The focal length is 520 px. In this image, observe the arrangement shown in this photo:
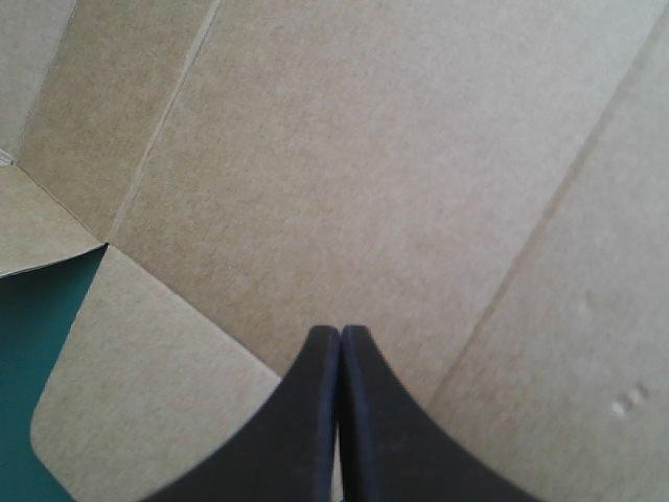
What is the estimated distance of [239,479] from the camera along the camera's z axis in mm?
63

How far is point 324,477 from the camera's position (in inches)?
2.54

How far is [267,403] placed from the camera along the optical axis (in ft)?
0.279

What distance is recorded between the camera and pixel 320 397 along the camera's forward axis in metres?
0.086

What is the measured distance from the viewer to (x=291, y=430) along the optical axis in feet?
0.250

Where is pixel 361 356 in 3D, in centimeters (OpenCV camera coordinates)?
(0.5, 2.5, 10.1)

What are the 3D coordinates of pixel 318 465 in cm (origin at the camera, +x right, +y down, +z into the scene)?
(-0.2, 3.1, 6.7)

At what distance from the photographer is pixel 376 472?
0.215 ft

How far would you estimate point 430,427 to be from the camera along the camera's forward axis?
0.079 metres

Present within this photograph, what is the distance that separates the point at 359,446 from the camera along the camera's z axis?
2.90 inches

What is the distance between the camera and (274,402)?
85 mm

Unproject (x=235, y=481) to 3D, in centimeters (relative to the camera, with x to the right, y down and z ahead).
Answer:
(-1.2, 3.1, 6.2)
